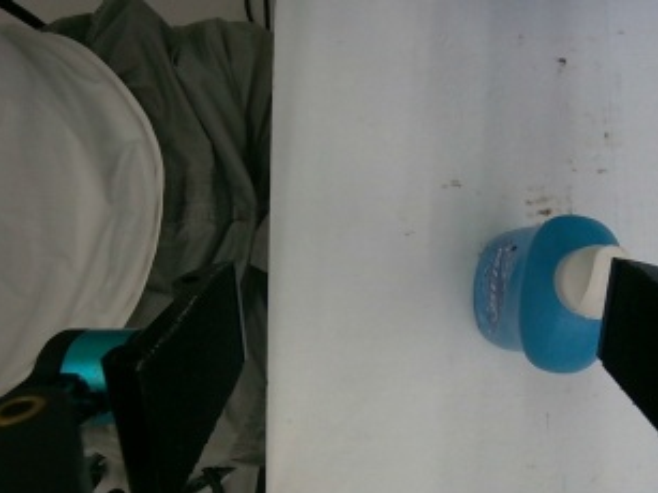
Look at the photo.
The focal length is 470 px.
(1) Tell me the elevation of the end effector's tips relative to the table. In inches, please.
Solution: 11
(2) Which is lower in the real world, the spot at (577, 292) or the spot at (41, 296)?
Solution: spot at (41, 296)
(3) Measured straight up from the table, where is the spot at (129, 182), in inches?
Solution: 1
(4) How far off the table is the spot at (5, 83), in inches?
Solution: 4
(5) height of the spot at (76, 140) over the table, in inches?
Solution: 3
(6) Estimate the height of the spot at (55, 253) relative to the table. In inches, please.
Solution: 3
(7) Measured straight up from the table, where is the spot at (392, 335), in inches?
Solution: 0
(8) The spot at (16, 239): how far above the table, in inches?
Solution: 4
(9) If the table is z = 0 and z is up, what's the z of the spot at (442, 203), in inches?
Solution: 0
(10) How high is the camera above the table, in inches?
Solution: 16
